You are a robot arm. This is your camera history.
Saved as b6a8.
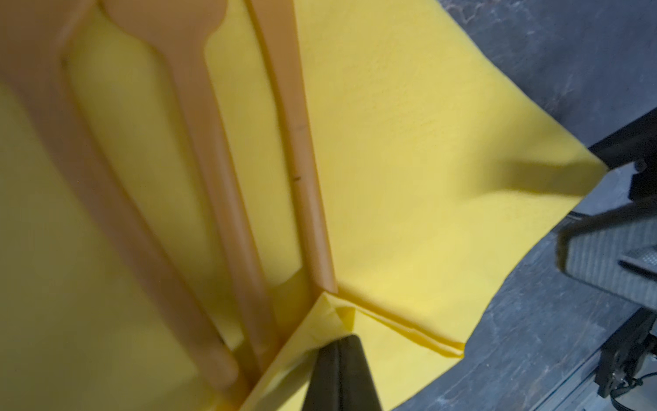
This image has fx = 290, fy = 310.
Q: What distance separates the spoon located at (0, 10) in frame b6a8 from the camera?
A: Approx. 0.049 m
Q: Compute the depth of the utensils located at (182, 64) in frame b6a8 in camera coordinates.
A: Approx. 0.061 m
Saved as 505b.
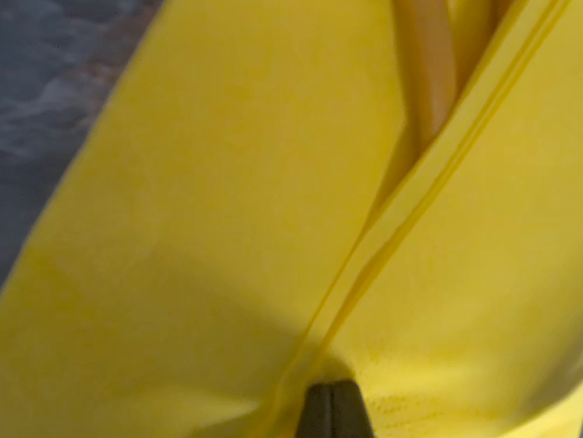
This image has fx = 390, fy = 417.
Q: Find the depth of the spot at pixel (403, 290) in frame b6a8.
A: Approx. 0.115 m
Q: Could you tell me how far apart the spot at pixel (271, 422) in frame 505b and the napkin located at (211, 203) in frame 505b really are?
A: Approx. 0.050 m
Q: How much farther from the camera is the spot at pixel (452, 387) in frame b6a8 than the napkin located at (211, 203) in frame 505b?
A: 0.098 m
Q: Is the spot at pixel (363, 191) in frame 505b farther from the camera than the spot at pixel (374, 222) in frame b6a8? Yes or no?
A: No
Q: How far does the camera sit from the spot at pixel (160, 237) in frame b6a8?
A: Approx. 0.073 m
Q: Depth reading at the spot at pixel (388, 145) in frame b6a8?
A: Approx. 0.091 m
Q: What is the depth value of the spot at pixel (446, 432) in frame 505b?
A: Approx. 0.106 m
